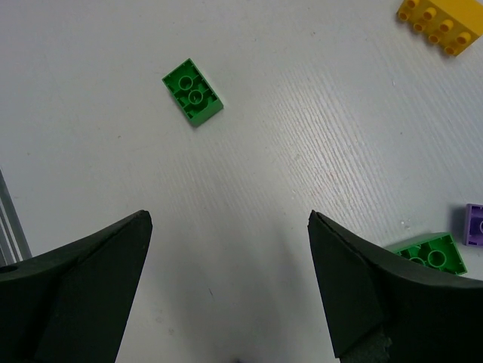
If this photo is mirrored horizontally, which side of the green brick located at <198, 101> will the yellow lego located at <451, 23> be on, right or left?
left
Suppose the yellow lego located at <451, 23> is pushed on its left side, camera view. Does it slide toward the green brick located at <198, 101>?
no
